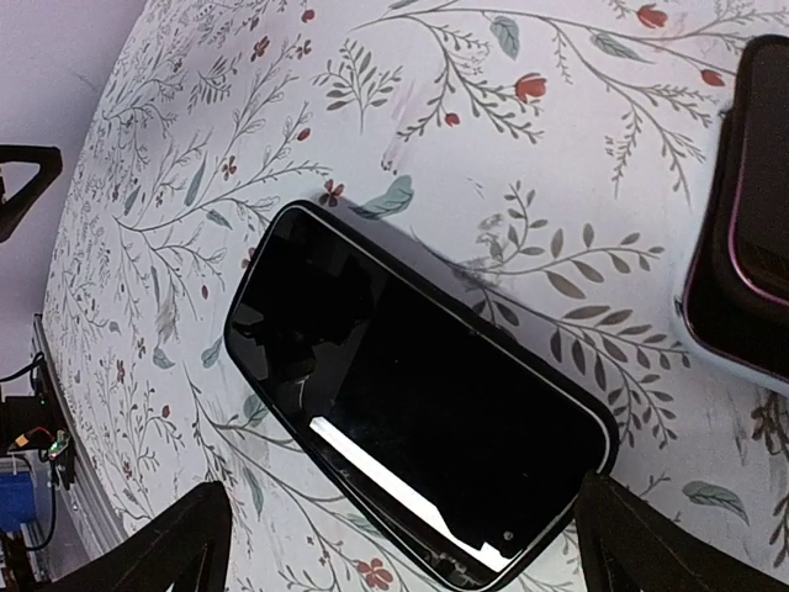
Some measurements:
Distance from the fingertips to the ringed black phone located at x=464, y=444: 0.03 meters.
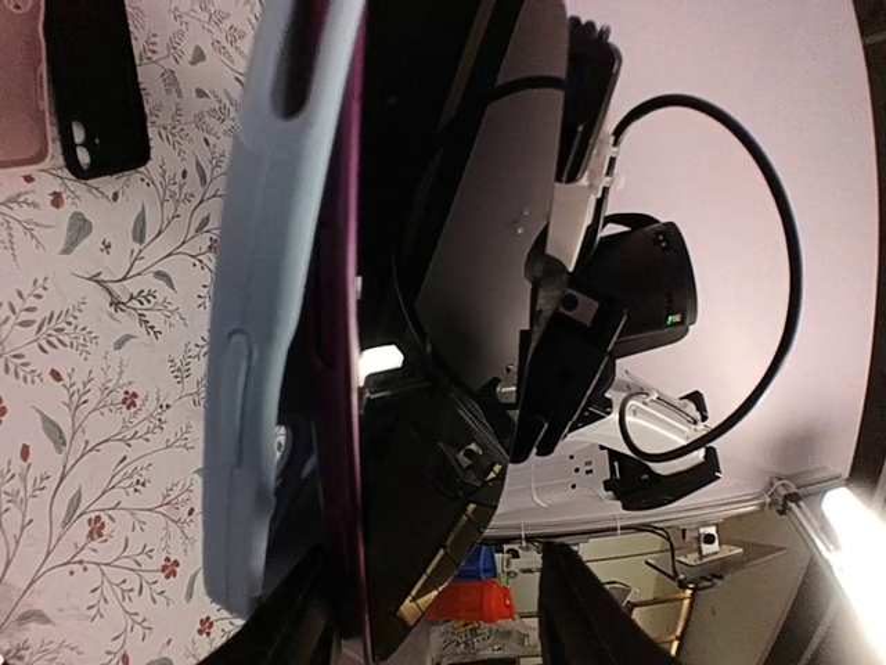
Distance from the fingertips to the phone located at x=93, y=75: 0.35 meters.
